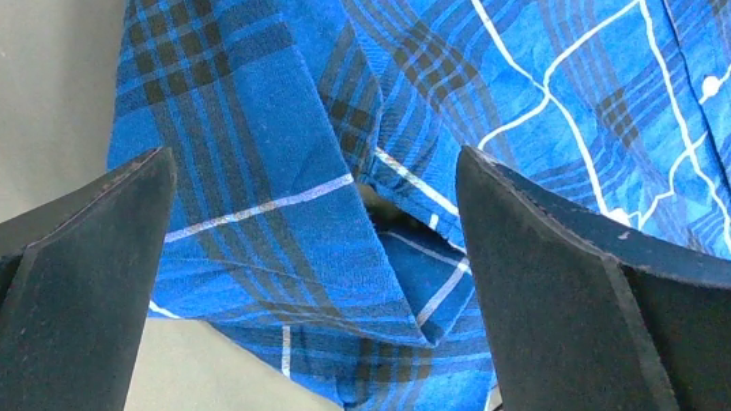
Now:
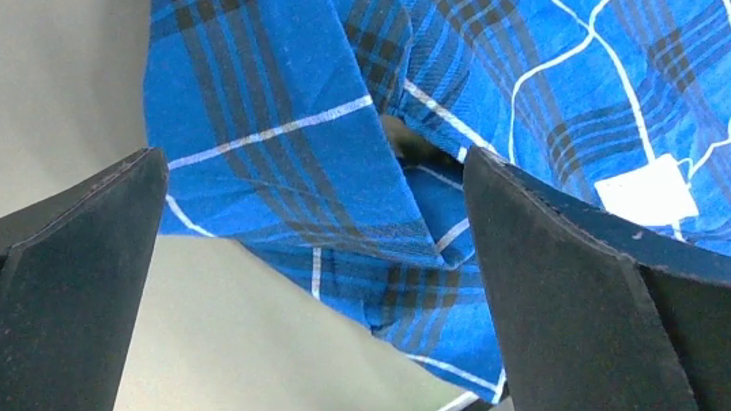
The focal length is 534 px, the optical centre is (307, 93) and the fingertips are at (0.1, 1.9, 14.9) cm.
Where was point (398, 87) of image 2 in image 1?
[369, 155]
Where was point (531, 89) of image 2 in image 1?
[493, 149]
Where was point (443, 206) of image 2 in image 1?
[417, 276]
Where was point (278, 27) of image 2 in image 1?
[256, 104]
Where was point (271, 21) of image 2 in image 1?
[249, 97]
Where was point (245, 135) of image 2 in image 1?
[219, 215]
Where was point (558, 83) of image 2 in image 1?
[519, 144]
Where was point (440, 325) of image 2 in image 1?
[414, 398]
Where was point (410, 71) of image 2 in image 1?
[381, 138]
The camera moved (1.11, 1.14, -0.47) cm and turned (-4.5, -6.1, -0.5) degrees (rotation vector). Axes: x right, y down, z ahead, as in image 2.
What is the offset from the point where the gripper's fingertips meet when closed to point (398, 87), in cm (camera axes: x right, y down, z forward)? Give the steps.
Same point in image 1: (369, 155)
Lens distortion: small
Without the rotation = (369, 155) rotated by (4.5, 6.1, 0.5) degrees = (427, 114)
Parallax in x = 427 - 398 = 29 px
Pixels from centre = 427 - 307 = 120 px
Depth = (focal length · move right - pixels from centre · move ahead) / parallax = (534 · 1.11 - 120 · (-0.47)) / 29 = (592.74 - (-56.4)) / 29 = 649.14 / 29 = 22.4 cm
Right of the camera = (x - centre x) · depth / focal length = (398 - 307) · 22.4 / 534 = 3.8 cm
Down from the camera = (y - centre y) · depth / focal length = (87 - 93) · 22.4 / 534 = -0.3 cm
From the fingertips = (right, down, depth) - fingertips = (3.8, -0.3, 22.4) - (0.1, 1.9, 14.9) = (3.7, -2.2, 7.5) cm
If I closed now, would that point be between the fingertips? no
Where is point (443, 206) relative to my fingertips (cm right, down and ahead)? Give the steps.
Same point in image 1: (417, 276)
Lens distortion: small
Without the rotation = (417, 276) rotated by (4.5, 6.1, 0.5) degrees = (473, 236)
Parallax in x = 473 - 443 = 30 px
Pixels from centre = 473 - 307 = 166 px
Depth = (focal length · move right - pixels from centre · move ahead) / parallax = (534 · 1.11 - 166 · (-0.47)) / 30 = (592.74 - (-78.02)) / 30 = 670.76 / 30 = 22.4 cm
Right of the camera = (x - centre x) · depth / focal length = (443 - 307) · 22.4 / 534 = 5.7 cm
Down from the camera = (y - centre y) · depth / focal length = (206 - 93) · 22.4 / 534 = 4.7 cm
From the fingertips = (right, down, depth) - fingertips = (5.7, 4.7, 22.4) - (0.1, 1.9, 14.9) = (5.6, 2.8, 7.5) cm
If I closed now, would that point be between the fingertips? no
